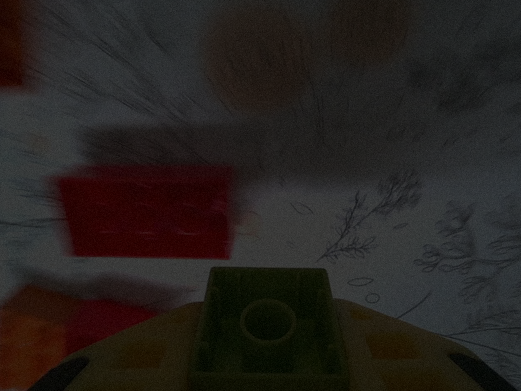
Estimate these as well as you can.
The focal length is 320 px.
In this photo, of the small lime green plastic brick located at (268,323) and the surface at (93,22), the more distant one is the surface at (93,22).
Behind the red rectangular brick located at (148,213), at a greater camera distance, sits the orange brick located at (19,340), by twenty-seven millimetres.
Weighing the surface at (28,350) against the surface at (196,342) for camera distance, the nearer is the surface at (196,342).
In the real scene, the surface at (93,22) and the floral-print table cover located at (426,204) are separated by one hundred forty-six millimetres, point to point.
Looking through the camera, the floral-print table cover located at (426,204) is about one hundred thirty-three millimetres away.
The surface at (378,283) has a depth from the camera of one hundred forty-seven millimetres.
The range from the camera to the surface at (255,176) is one hundred thirty-three millimetres.
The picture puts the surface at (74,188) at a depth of one hundred fifteen millimetres.
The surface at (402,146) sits one hundred twenty-five millimetres from the camera.
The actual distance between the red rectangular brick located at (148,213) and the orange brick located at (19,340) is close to ninety-three millimetres.
